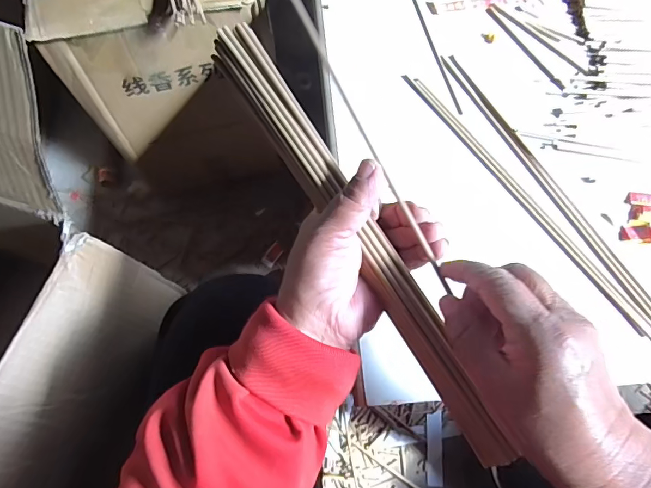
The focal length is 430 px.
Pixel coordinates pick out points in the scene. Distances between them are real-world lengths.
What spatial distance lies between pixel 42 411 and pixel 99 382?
4.6 cm

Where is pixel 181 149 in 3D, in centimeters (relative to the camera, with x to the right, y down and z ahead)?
(-27.5, -18.0, 82.7)

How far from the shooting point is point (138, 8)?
50.1 centimetres

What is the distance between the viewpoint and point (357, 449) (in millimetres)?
714

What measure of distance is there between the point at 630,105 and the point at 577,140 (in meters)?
0.073

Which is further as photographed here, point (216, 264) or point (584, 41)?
point (216, 264)

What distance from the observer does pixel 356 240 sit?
0.879 feet

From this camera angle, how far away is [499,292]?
215mm

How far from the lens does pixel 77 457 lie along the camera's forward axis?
374mm

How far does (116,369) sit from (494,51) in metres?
0.494

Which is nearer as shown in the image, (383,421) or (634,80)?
(634,80)

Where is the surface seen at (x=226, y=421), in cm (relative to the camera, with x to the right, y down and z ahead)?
(-5.6, 10.1, 24.7)

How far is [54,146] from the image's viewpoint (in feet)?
2.895

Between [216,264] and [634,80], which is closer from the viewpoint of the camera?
[634,80]

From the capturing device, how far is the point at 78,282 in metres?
0.378

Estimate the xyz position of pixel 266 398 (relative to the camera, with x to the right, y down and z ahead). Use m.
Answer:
(-0.034, 0.090, 0.252)

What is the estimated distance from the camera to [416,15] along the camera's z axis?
47.0 centimetres

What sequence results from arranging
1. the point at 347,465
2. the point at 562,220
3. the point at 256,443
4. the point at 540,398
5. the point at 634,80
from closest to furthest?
1. the point at 540,398
2. the point at 256,443
3. the point at 562,220
4. the point at 634,80
5. the point at 347,465

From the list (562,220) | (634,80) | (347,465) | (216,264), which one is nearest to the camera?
(562,220)

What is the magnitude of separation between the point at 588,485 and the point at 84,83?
0.647 metres

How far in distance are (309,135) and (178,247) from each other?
60.3 centimetres

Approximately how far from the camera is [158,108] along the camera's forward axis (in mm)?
632

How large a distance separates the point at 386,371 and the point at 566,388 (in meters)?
0.157
